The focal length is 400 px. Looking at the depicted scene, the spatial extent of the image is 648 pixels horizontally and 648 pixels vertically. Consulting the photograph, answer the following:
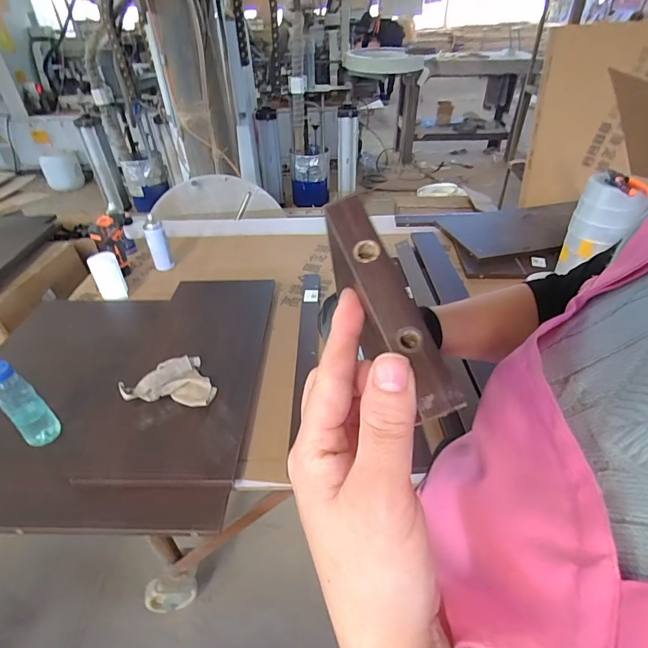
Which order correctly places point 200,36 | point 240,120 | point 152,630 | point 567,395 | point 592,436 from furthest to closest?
point 240,120 → point 200,36 → point 152,630 → point 567,395 → point 592,436

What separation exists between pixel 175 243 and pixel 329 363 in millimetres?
1528

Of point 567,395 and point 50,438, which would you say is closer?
point 567,395

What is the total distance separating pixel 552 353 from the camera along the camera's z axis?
0.837 ft

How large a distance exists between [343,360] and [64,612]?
1.575 metres

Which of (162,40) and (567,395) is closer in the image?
(567,395)

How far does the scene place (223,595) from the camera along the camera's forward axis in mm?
1151

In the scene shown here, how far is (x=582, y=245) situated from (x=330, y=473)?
1.114 m

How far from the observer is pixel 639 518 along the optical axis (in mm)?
158

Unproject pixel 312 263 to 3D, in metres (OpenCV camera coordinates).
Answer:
(-0.042, -0.218, 1.434)

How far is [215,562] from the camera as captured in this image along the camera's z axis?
4.028ft

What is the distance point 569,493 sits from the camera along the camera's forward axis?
183 millimetres

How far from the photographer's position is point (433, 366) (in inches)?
6.52

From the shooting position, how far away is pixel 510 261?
4.505ft

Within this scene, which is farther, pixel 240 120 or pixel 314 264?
pixel 240 120

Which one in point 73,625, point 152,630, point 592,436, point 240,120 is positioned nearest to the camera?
point 592,436

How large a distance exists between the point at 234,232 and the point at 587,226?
1.297 m

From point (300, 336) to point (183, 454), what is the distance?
464mm

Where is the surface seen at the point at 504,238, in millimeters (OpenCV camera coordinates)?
(661, -311, 1465)

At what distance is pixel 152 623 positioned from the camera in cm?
111.1

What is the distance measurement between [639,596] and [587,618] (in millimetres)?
20

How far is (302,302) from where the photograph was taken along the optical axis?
121.5 centimetres

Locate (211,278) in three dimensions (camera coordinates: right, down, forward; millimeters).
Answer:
(-377, -153, 1344)
